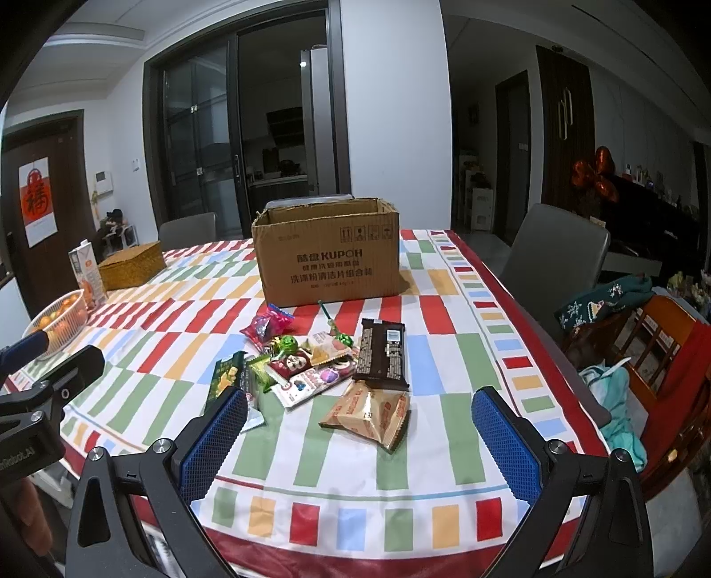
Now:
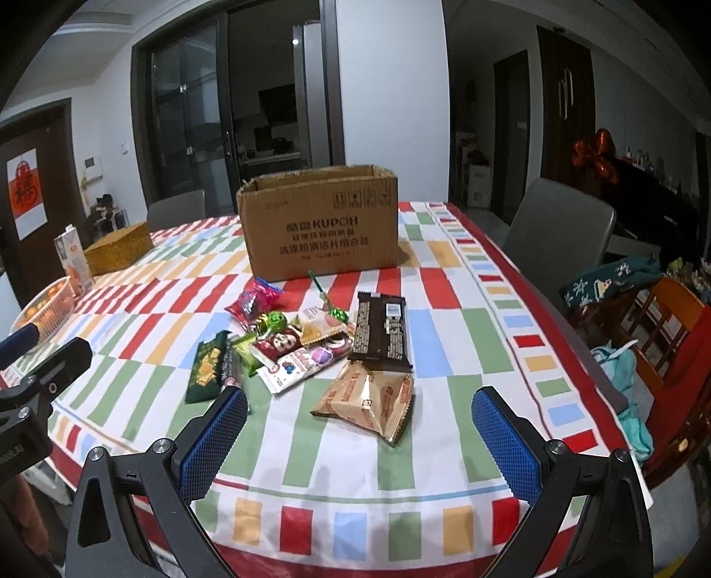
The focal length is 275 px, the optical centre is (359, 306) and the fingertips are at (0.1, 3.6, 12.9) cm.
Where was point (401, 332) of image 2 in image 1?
[399, 356]
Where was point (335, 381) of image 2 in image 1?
[341, 397]
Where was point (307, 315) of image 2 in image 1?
[316, 340]
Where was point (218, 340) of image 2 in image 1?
[235, 360]
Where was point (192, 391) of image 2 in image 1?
[211, 404]
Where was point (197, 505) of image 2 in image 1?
[214, 504]
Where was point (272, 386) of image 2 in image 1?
[285, 401]
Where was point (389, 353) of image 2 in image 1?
[389, 374]
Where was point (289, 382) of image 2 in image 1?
[300, 398]
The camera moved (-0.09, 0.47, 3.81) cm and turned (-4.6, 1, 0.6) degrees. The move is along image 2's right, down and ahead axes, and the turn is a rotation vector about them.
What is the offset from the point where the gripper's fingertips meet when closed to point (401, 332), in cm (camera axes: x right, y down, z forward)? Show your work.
In image 1: (399, 356)
Lens distortion: small
Without the rotation = (399, 356) rotated by (4.6, -1, -0.6) degrees = (394, 333)
Parallax in x = 394 - 401 = -7 px, too small to triangulate
Depth by eye ≈ 29.1 cm
Right of the camera = (x - centre x) · depth / focal length = (401 - 359) · 29.1 / 275 = 4.4 cm
Down from the camera = (y - centre y) · depth / focal length = (332 - 306) · 29.1 / 275 = 2.8 cm
Offset = (right, down, depth) - fingertips = (4.4, 2.8, 29.1) - (0.1, 3.6, 12.9) = (4.3, -0.8, 16.2) cm
Would the fingertips close on that exact spot? no
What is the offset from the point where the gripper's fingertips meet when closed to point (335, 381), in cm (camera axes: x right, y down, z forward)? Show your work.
In image 1: (341, 397)
Lens distortion: small
Without the rotation = (341, 397) rotated by (4.6, -1, -0.6) degrees = (337, 373)
Parallax in y = 373 - 381 = -8 px, too small to triangulate
Depth by eye ≈ 24.1 cm
Right of the camera ≈ -2.2 cm
Down from the camera ≈ 6.7 cm
Offset = (right, down, depth) - fingertips = (-2.2, 6.7, 24.1) - (0.1, 3.6, 12.9) = (-2.3, 3.1, 11.2) cm
Would the fingertips close on that exact spot? no
